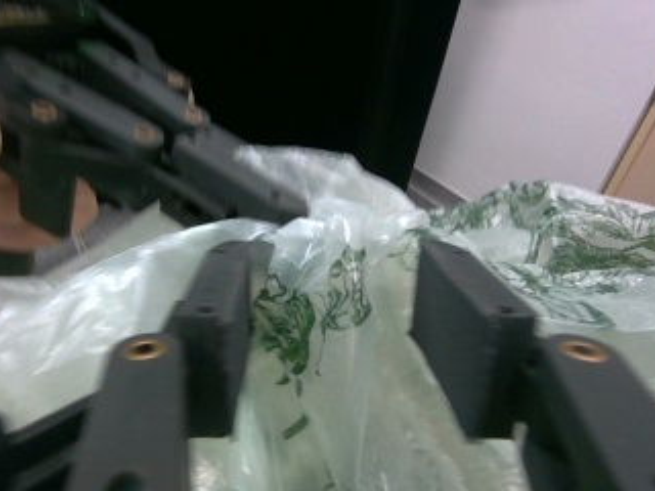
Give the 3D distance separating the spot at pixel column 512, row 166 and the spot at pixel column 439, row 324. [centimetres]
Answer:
Approx. 172 centimeters
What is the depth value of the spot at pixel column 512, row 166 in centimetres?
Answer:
Approx. 166 centimeters
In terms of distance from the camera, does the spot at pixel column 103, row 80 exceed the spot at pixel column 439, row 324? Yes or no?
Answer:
Yes
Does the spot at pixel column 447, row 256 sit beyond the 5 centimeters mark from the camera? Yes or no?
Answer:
Yes
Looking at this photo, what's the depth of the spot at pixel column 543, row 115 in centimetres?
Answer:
Approx. 151 centimeters
